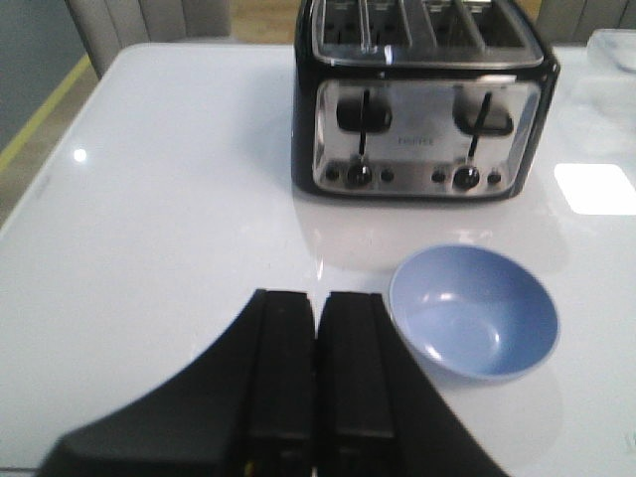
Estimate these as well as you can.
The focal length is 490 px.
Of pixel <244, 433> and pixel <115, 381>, pixel <244, 433> is higher.
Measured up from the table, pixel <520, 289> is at 37 mm.
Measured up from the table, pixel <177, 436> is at 319 mm.
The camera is 384 mm above the table.
